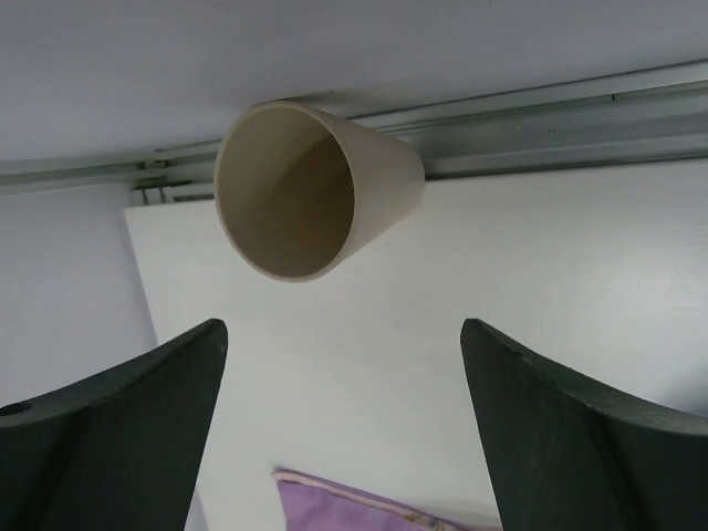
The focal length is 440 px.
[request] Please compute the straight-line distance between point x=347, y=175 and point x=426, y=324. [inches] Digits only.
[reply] 5.1
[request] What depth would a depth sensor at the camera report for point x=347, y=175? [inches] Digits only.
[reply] 12.8
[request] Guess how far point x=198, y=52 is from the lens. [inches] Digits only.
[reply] 5.2
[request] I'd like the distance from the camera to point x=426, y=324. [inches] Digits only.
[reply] 13.2
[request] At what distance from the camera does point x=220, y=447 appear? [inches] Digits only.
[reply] 20.2
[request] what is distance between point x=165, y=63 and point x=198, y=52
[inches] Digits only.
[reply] 0.6
